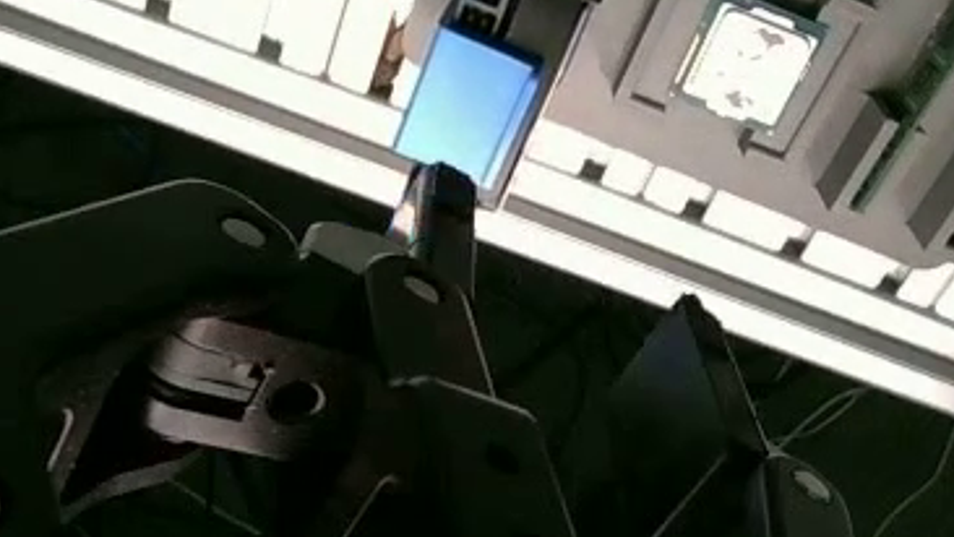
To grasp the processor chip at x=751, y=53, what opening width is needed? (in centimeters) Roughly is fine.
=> 4 centimeters.
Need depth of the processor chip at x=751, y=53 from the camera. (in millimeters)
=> 321 millimeters.
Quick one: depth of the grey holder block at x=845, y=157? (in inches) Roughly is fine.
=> 13 inches.
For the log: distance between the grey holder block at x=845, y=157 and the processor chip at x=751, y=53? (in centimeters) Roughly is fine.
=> 5 centimeters.
